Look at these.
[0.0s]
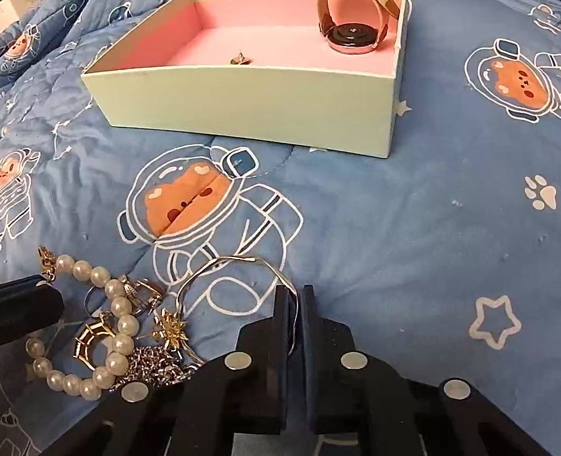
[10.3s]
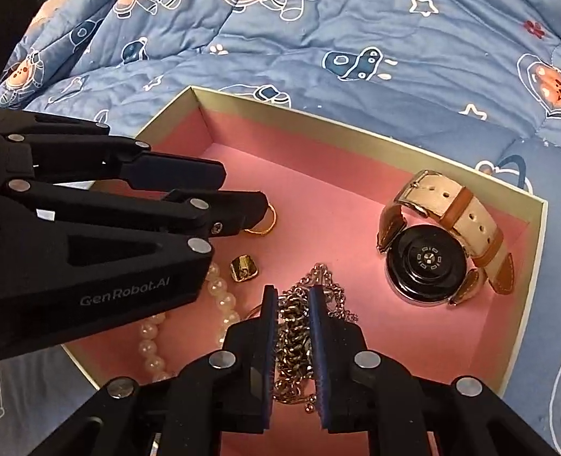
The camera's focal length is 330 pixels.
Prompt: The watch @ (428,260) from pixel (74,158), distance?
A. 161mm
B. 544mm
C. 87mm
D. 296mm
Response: A.

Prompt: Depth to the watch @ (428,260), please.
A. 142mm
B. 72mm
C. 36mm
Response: A.

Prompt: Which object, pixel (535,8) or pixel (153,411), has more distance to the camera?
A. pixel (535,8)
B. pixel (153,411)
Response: A.

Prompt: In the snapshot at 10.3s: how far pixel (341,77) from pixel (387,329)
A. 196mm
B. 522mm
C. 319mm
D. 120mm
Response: A.

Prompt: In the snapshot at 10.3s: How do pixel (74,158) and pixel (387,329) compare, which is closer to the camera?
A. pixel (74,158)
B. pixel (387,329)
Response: A.

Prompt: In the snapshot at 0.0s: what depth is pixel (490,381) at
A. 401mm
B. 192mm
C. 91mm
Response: C.

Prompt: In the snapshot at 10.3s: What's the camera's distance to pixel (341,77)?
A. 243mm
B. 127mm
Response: A.

